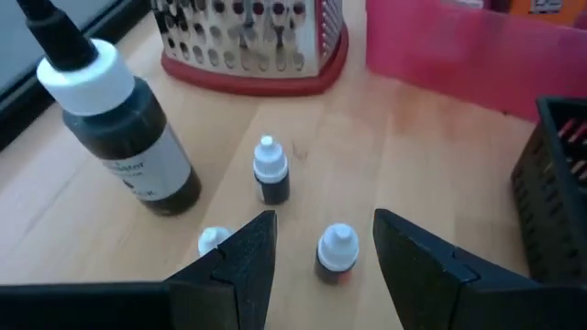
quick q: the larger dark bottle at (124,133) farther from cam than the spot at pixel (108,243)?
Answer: no
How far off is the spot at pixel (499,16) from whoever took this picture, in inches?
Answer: 6.6 inches
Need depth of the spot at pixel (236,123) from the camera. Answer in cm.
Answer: 21.2 centimetres
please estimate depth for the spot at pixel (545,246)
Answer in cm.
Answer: 13.3 centimetres
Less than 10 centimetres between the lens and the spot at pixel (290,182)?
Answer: no
